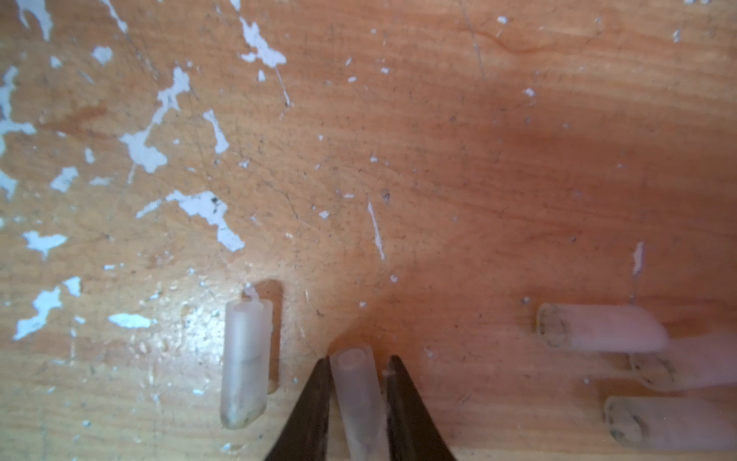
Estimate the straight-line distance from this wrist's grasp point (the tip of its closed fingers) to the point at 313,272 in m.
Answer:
0.037

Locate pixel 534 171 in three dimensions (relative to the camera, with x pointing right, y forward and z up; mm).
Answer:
(67, 99, 18)

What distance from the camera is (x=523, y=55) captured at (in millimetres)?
98

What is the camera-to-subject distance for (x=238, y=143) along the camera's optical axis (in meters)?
0.095

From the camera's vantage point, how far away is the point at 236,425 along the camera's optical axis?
8.7 cm

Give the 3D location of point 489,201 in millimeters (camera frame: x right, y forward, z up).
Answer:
(50, 99, 8)

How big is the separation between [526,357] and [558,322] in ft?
0.066

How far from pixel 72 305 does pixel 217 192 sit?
66mm

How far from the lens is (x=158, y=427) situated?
0.317 ft

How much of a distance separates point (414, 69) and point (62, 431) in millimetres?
182

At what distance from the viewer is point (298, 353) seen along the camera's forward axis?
98 millimetres

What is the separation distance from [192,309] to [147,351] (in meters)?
0.022

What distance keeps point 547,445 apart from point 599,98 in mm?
129

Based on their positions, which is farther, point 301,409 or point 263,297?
point 263,297

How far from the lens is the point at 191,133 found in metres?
0.094

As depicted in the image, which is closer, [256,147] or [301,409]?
[301,409]

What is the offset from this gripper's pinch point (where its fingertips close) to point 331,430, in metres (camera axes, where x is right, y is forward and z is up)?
(-0.010, 0.004, -0.024)

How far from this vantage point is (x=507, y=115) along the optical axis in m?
0.098

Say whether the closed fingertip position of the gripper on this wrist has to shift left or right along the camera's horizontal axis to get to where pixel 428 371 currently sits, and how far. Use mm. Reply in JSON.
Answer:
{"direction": "right", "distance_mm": 28}

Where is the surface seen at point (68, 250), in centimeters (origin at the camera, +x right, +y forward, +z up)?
(-10.6, 9.4, -0.9)

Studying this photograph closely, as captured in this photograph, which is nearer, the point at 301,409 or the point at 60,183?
the point at 301,409

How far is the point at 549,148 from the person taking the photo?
0.326ft

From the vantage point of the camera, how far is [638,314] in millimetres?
92

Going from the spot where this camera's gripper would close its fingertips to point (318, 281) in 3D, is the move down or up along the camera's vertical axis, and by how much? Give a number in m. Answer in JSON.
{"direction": "up", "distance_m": 0.030}

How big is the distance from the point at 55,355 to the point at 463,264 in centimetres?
15.5
